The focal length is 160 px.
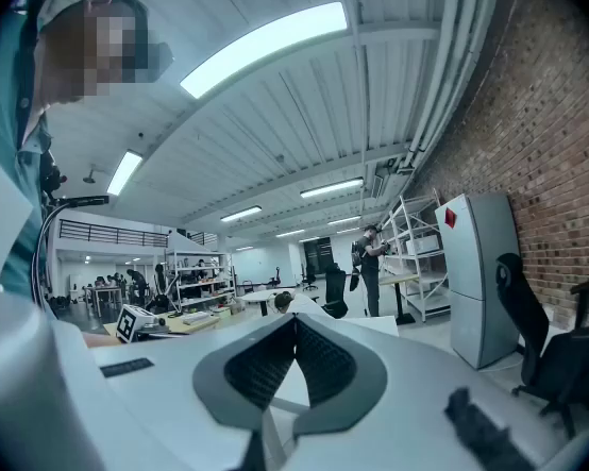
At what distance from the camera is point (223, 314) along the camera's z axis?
381.9cm

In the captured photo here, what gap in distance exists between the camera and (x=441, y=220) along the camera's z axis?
3.962ft

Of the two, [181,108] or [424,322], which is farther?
[424,322]

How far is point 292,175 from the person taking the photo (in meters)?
2.82

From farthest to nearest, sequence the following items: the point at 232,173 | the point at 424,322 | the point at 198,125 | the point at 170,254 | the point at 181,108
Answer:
the point at 170,254, the point at 232,173, the point at 424,322, the point at 198,125, the point at 181,108

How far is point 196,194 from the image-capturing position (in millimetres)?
2971

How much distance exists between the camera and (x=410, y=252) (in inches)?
88.66

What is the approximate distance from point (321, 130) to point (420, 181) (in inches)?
82.21

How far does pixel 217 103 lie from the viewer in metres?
1.11

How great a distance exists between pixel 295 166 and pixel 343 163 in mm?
831

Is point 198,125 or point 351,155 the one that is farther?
point 351,155

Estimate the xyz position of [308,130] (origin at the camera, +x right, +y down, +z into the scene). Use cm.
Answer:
(18.5, -137.3, 187.6)

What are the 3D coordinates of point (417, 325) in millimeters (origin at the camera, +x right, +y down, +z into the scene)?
(1789, 1315, 1810)

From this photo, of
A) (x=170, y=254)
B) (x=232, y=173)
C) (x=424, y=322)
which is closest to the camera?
(x=424, y=322)

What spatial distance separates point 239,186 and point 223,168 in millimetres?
679

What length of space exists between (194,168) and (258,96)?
1.56 m

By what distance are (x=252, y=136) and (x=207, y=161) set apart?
32.14 inches

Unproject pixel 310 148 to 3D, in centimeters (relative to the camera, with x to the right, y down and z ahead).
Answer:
(24.7, -131.7, 224.7)

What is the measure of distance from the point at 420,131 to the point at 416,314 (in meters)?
2.71

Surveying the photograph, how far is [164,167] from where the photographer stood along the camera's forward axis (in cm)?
196.1

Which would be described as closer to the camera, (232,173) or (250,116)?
(250,116)

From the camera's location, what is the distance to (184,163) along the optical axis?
2.02 metres

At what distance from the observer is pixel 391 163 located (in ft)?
8.75
